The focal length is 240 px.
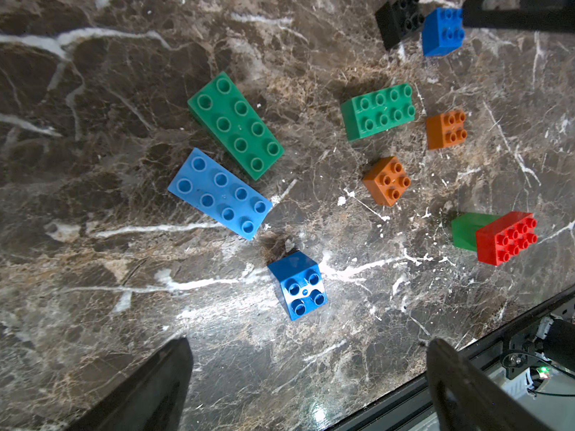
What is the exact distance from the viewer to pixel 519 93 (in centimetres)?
29.2

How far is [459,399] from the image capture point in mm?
71

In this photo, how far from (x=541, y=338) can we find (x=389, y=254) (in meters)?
0.333

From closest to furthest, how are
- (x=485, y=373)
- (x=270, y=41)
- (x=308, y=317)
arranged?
(x=270, y=41) → (x=308, y=317) → (x=485, y=373)

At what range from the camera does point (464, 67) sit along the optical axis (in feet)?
0.843

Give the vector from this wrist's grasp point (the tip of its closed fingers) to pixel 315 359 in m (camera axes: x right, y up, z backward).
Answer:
(0.021, -0.082, -0.141)

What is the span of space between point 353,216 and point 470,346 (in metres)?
0.267

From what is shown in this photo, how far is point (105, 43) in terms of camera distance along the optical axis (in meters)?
0.159

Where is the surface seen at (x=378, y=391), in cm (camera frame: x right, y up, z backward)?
(10.5, -18.8, -26.8)

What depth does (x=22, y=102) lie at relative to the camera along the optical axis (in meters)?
0.151

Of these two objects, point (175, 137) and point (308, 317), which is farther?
point (308, 317)

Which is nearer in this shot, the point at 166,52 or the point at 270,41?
the point at 166,52

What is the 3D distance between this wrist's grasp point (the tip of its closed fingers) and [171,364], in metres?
0.048

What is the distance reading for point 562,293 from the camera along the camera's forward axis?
0.386m

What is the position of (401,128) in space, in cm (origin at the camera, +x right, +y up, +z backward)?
(11.8, 8.3, -23.9)

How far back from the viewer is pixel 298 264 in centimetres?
19.0

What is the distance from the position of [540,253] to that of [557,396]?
0.866 feet

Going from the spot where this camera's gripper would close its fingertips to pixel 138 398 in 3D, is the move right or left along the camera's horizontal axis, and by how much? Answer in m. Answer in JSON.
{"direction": "left", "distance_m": 0.049}

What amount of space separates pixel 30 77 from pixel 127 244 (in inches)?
4.07

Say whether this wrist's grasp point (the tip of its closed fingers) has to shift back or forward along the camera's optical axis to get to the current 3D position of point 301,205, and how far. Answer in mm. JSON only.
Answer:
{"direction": "forward", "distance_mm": 118}

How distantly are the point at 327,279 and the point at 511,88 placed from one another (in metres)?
0.330

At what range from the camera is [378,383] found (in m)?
0.267

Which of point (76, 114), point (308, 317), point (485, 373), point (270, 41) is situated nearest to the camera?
point (76, 114)

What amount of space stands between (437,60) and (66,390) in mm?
411

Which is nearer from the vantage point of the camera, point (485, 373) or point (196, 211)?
point (196, 211)

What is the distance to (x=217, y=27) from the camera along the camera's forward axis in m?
0.177

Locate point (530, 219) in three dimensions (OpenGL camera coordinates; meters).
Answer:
(0.253, -0.004, -0.230)
